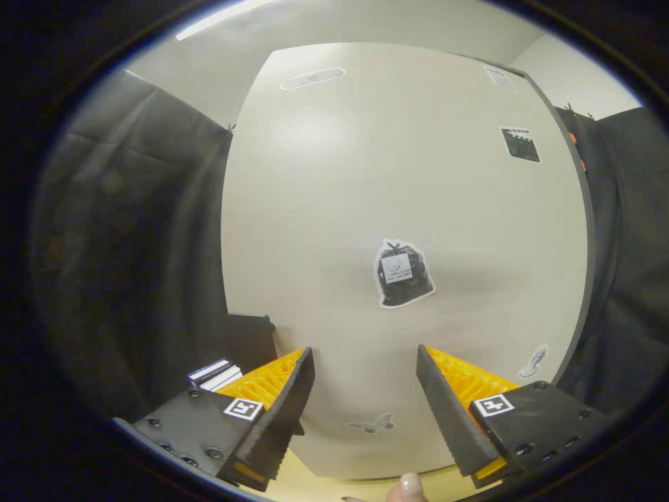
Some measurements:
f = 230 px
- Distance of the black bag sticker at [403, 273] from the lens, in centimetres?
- 14.9 cm
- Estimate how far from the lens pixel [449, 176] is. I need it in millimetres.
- 147 mm
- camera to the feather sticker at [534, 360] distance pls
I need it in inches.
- 4.7 in
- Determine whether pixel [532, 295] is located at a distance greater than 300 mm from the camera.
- no
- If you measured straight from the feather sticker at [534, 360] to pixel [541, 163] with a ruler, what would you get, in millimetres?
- 212 mm
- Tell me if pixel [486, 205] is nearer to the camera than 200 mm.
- yes
